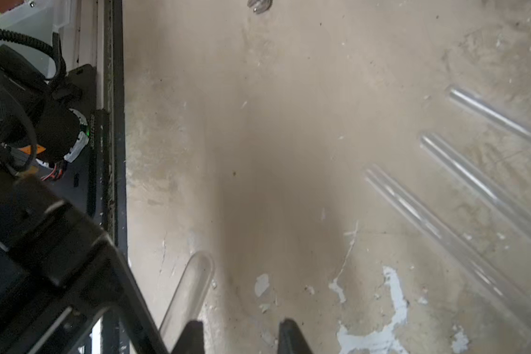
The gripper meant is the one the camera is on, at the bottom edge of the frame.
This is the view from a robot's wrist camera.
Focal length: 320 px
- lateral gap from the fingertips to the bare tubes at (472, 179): right: 17.6 cm
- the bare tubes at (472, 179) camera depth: 24.0 cm
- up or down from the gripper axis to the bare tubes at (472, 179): down
